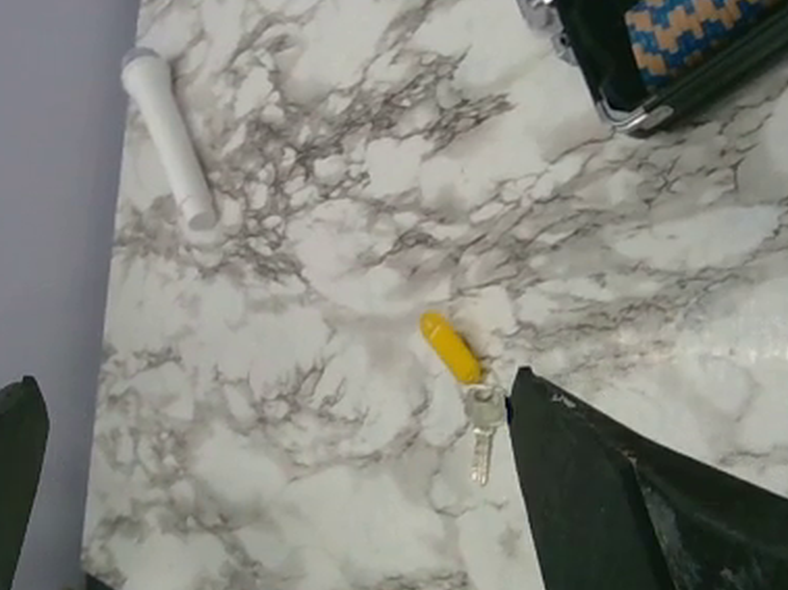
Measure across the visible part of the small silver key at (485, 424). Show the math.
Real span ≈ 5.3 cm
Edges: (485, 385), (485, 485)
Span in the image = 485 − 385 = 100 px
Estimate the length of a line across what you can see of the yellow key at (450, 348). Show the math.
Real span ≈ 4.9 cm
Edges: (425, 314), (477, 384)
Span in the image = √((477 − 425)² + (384 − 314)²) = 87 px
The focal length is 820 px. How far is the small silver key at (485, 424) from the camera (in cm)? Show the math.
Distance = focal length × real span / span in the image = 820 × 5.3 / 100 = 43.5 cm
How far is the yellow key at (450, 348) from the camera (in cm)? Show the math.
Distance = focal length × real span / span in the image = 820 × 4.9 / 87 = 46.2 cm
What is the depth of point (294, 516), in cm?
57.1
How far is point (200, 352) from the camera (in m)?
0.707
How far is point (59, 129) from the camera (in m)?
0.903
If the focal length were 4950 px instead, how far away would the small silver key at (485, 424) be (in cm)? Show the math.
Distance = focal length × real span / span in the image = 4950 × 5.3 / 100 = 262.4 cm
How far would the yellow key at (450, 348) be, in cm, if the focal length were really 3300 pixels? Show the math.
Distance = focal length × real span / span in the image = 3300 × 4.9 / 87 = 185.9 cm
